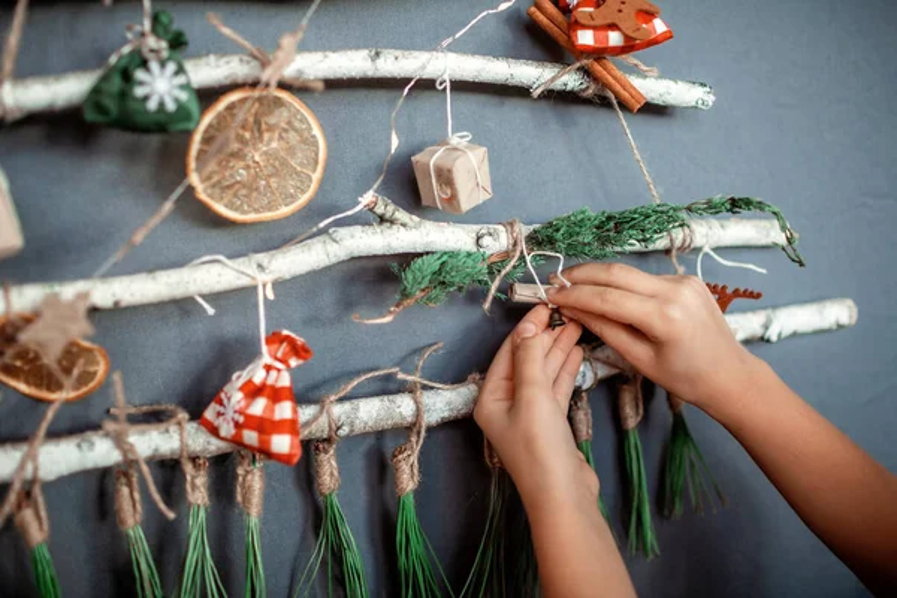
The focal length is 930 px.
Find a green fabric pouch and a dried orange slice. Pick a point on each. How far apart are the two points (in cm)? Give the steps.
Green fabric pouch: pixel (147, 88), depth ~ 52.0 cm
Dried orange slice: pixel (256, 156), depth ~ 56.5 cm
Difference in the image plane ~ 6.0 cm
Depth difference = 56.5 - 52.0 = 4.5 cm
Straight-line distance = sqrt(difference in the image plane**2 + depth difference**2) = sqrt(6.0**2 + 4.5**2) = 7.5 cm
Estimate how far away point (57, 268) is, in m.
0.579
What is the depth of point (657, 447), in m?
0.821
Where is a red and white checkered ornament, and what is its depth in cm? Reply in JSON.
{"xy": [262, 402], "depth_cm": 56.6}
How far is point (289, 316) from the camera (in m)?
0.642
